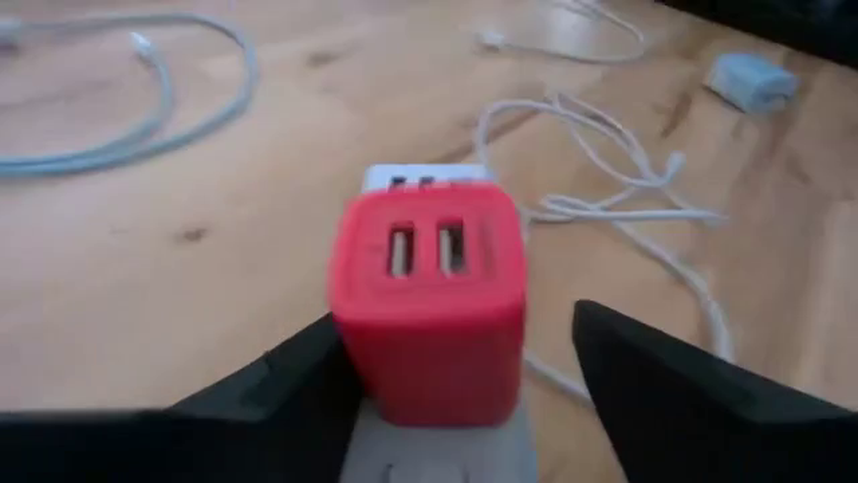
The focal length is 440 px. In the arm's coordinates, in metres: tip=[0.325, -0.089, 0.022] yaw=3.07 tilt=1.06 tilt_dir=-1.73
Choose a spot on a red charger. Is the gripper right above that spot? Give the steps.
Red charger: at (428, 302)
Spot straight below the gripper: (472, 321)
Gap right in the picture ~ -0.016 m
Gap up in the picture ~ -0.018 m (measured parallel to the ground, though from here the point appears above the landing spot)
Picture right, in the arm's axes = (cos(yaw), sin(yaw)) = (cos(3.07), sin(3.07)) = (-0.997, 0.072)
Picture up, in the arm's axes = (-sin(yaw), cos(yaw)) = (-0.072, -0.997)
Move = gap right * picture right + gap up * picture up = -0.016 * (-0.997, 0.072) + (-0.018) * (-0.072, -0.997) = (0.017, 0.017) m
Target = tip + move = (0.325, -0.089) + (0.017, 0.017) = (0.342, -0.072) m
Length of the move = sqrt(0.017**2 + 0.017**2) = 0.024 m
Lined up (within 0.02 m)? 0.024 >= 0.02, so no
